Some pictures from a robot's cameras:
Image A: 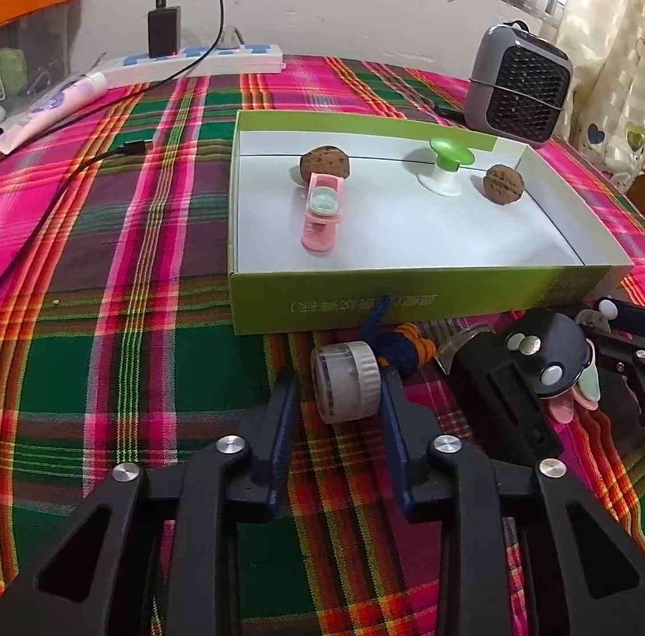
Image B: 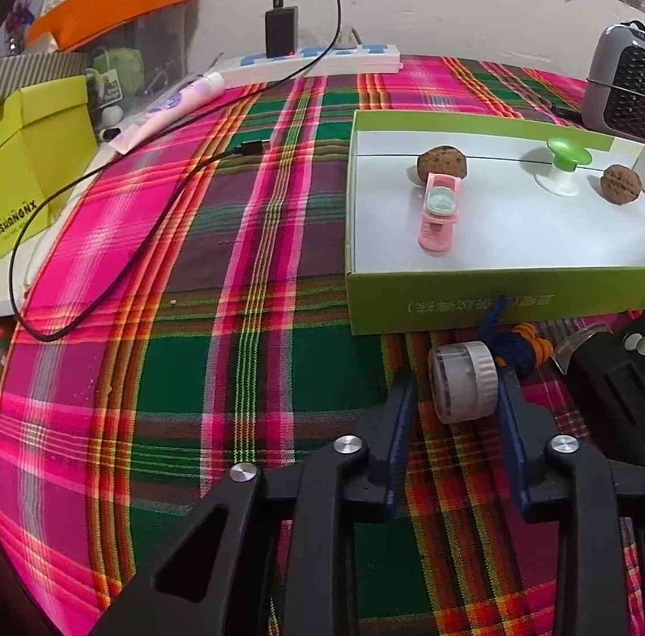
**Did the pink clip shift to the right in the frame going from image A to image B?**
Yes.

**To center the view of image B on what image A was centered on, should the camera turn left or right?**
Right.

